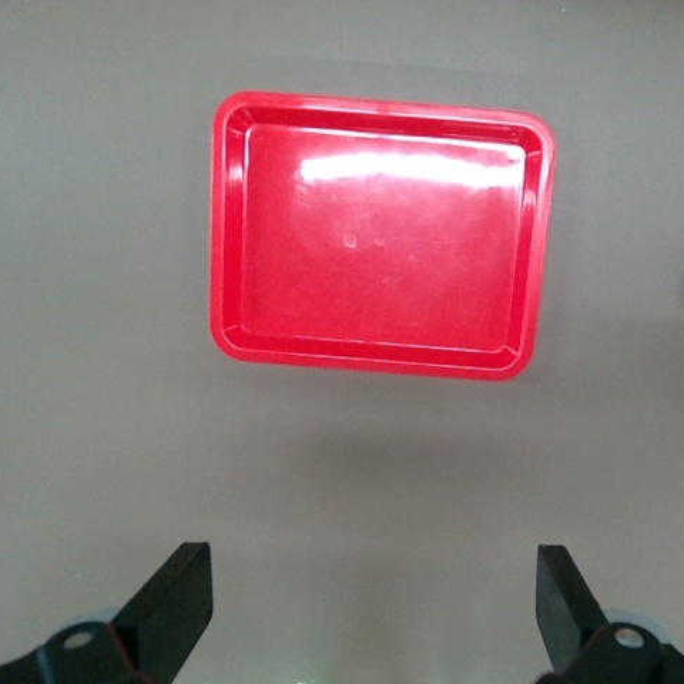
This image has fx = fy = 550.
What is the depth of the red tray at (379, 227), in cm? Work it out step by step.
Physical size ≈ 33.0 cm
Edge pixels: (213, 223), (544, 248)
Apparent size = √((544 − 213)² + (248 − 223)²) = 332 px
Depth = focal length × physical size / apparent size = 550 × 33.0 / 332 = 54.7 cm
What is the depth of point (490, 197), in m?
0.564
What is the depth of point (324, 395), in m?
0.604
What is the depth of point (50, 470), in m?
0.623
